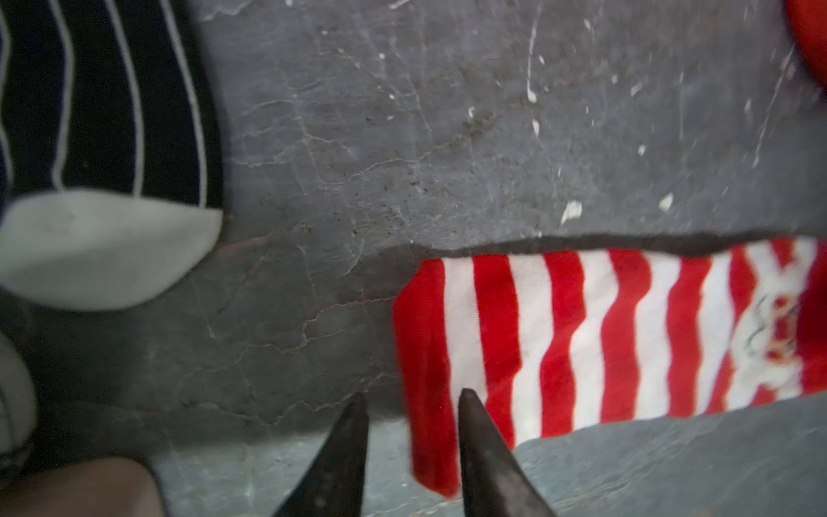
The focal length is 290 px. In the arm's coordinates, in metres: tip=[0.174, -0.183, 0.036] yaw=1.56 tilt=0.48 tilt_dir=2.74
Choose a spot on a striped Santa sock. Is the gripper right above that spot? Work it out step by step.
Striped Santa sock: pixel (601, 336)
Spot straight below the gripper: (403, 383)
Gap right in the image ≈ 0.088 m
Gap up in the image ≈ 0.012 m
Image right, in the arm's axes = (cos(yaw), sin(yaw)) = (cos(1.56), sin(1.56)) = (0.011, 1.000)
Image up, in the arm's axes = (-sin(yaw), cos(yaw)) = (-1.000, 0.011)
Move = gap right × image right + gap up × image up = 0.088 × (0.011, 1.000) + 0.012 × (-1.000, 0.011) = (-0.011, 0.088) m
New position = tip + move = (0.174, -0.183) + (-0.011, 0.088) = (0.163, -0.095) m
Distance to move = √((-0.011)² + 0.088²) = 0.089 m
Lined up (within 0.02 m)? 0.089 ≥ 0.02, so no
